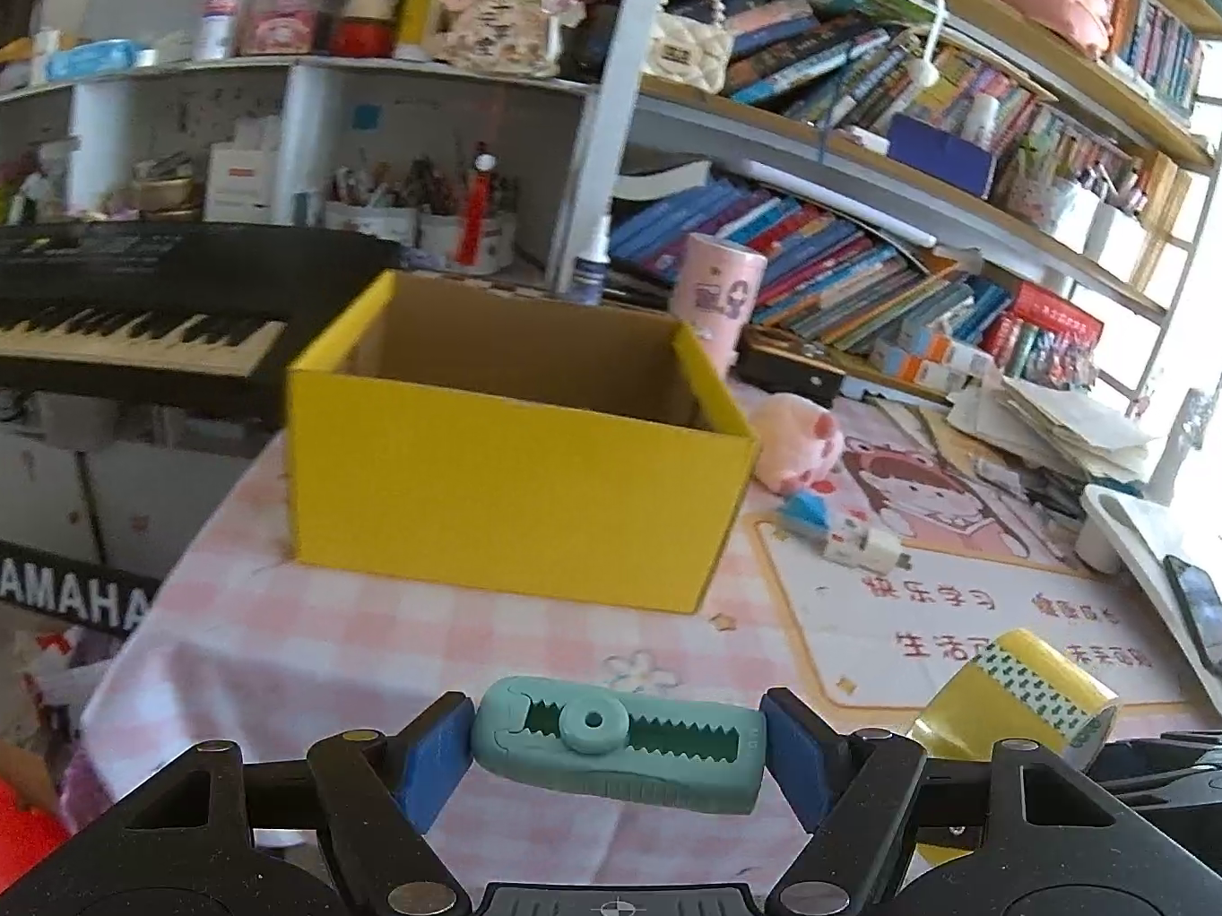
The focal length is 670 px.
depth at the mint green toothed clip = 12.4 cm
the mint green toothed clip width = 2.0 cm
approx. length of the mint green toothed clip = 5.5 cm
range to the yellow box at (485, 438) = 31.3 cm
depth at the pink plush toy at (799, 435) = 52.5 cm
